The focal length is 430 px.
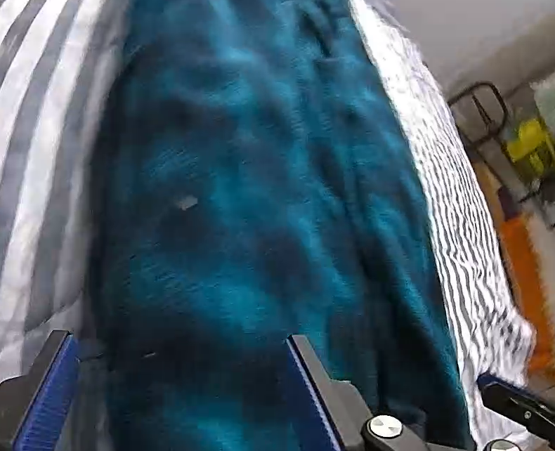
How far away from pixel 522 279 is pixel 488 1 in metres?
1.44

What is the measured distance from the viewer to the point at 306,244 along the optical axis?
0.21 metres

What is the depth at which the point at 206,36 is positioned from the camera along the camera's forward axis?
21.9 cm

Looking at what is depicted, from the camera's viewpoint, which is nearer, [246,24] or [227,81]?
[227,81]

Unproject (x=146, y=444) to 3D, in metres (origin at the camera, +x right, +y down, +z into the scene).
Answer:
(-0.041, 0.074, 0.126)

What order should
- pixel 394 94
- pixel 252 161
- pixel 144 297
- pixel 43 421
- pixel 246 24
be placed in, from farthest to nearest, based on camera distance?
pixel 394 94
pixel 246 24
pixel 252 161
pixel 144 297
pixel 43 421

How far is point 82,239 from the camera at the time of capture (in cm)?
17.2

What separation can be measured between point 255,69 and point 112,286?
15.0 cm

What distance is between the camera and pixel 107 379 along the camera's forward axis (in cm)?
14.6

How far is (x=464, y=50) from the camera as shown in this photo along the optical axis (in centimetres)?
225.2

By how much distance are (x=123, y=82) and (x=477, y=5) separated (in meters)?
2.42

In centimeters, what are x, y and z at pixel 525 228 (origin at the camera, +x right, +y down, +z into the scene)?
(124.3, 0.8, 188.5)

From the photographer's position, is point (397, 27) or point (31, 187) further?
point (397, 27)

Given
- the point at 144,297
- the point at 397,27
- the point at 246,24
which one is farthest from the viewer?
the point at 397,27

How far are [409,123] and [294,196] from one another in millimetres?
434

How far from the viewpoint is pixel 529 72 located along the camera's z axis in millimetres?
2381

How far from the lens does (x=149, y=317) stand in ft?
0.47

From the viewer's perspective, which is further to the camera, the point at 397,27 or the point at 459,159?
the point at 397,27

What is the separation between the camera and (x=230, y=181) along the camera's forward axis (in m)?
0.19

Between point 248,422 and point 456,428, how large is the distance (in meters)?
0.14

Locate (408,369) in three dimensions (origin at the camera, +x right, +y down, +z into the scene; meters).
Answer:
(0.077, 0.079, 0.228)

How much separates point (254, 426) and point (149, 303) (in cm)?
6.1

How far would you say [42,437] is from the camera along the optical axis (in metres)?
0.07
